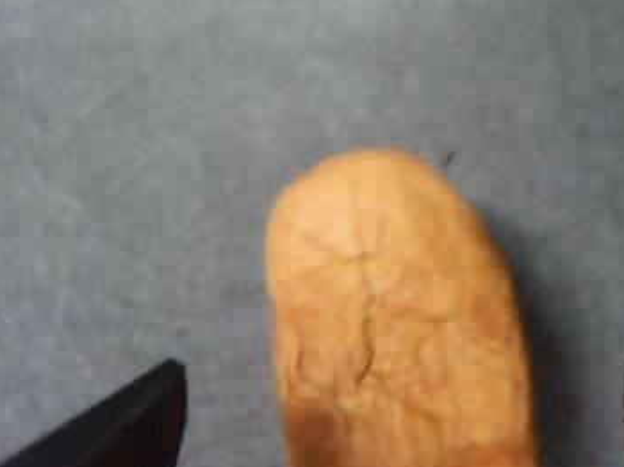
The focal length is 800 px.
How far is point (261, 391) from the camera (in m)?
0.192
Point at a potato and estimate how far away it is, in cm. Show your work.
Position in the image: (400, 362)
Endpoints: (278, 394), (526, 366)
Size in pixels = √((526 − 278)² + (394 − 366)²) = 250 px
True size ≈ 4.5 cm
Distance = focal length × true size / size in pixels = 800 × 4.5 / 250 = 14.4 cm
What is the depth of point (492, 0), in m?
0.230
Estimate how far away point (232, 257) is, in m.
0.205
